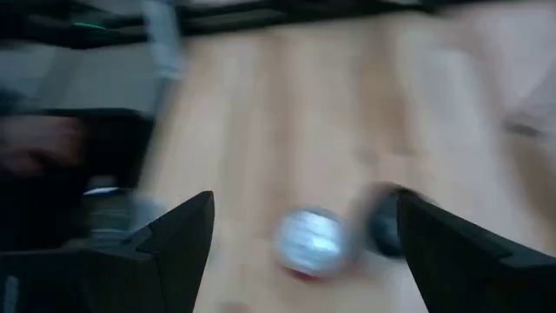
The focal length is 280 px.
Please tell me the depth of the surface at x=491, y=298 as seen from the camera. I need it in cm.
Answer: Approximately 6.4 centimetres
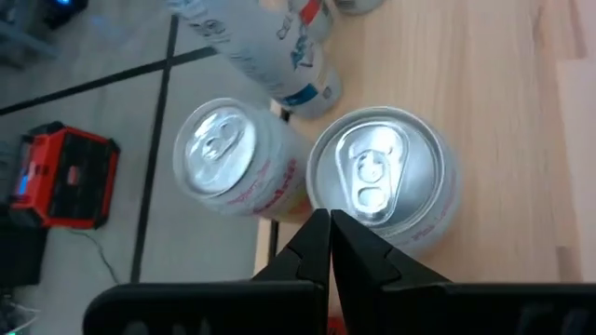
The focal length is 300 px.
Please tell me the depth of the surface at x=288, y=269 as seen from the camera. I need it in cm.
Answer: Approximately 6.4 centimetres
